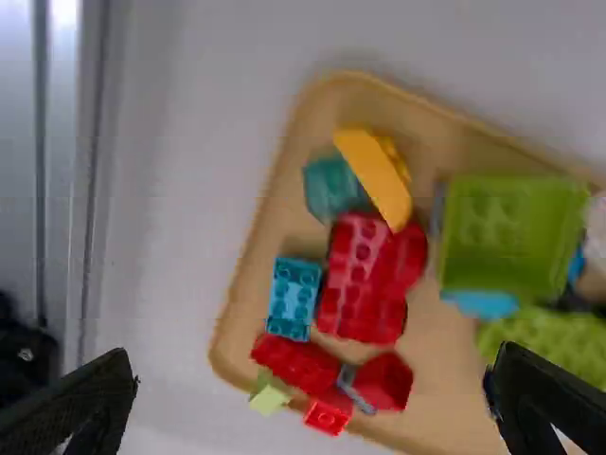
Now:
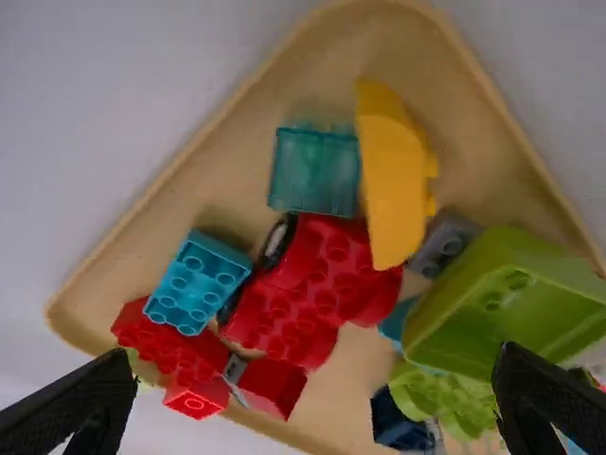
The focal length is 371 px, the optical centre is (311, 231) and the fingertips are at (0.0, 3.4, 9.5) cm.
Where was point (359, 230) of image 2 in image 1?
[378, 214]
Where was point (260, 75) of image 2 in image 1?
[281, 145]
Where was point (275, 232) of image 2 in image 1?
[328, 238]
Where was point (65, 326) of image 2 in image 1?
[225, 370]
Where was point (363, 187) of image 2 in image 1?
[361, 184]
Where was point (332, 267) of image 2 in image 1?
[370, 244]
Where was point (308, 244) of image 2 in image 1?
[346, 233]
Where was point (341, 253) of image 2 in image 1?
[371, 232]
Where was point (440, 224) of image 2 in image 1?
[435, 193]
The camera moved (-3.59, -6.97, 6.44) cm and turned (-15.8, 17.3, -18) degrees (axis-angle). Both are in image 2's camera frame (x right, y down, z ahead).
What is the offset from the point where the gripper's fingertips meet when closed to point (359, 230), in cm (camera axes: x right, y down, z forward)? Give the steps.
Match in image 1: (378, 214)
Lens distortion: small
Without the rotation = (378, 214) rotated by (15.8, -17.3, 18) degrees = (285, 114)
Parallax in y = 114 - 230 = -116 px
Pixels from centre = 114 - 231 = -117 px
Depth = (focal length * move down - pixels from centre * move ahead) / parallax = (371 * (-6.97) - (-117) * 6.44) / (-116) = (-2585.87 - (-753.48)) / (-116) = -1832.39 / (-116) = 15.8 cm
Right of the camera = (x - centre x) * depth / focal length = (359 - 311) * 15.8 / 371 = 2.0 cm
Down from the camera = (y - centre y) * depth / focal length = (230 - 231) * 15.8 / 371 = 0.0 cm
Offset = (right, down, depth) - fingertips = (2.0, 0.0, 15.8) - (0.0, 3.4, 9.5) = (2.0, -3.4, 6.3) cm
Between the fingers? no
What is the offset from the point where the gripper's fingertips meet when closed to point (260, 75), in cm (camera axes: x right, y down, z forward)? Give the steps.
Match in image 1: (281, 145)
Lens distortion: small
Without the rotation = (281, 145) rotated by (15.8, -17.3, 18) degrees = (205, -9)
Parallax in y = -9 - 75 = -84 px
Pixels from centre = -9 - 231 = -240 px
Depth = (focal length * move down - pixels from centre * move ahead) / parallax = (371 * (-6.97) - (-240) * 6.44) / (-84) = (-2585.87 - (-1545.6)) / (-84) = -1040.27 / (-84) = 12.4 cm
Right of the camera = (x - centre x) * depth / focal length = (260 - 311) * 12.4 / 371 = -1.7 cm
Down from the camera = (y - centre y) * depth / focal length = (75 - 231) * 12.4 / 371 = -5.2 cm
Offset = (right, down, depth) - fingertips = (-1.7, -5.2, 12.4) - (0.0, 3.4, 9.5) = (-1.7, -8.6, 2.9) cm
Between the fingers? no
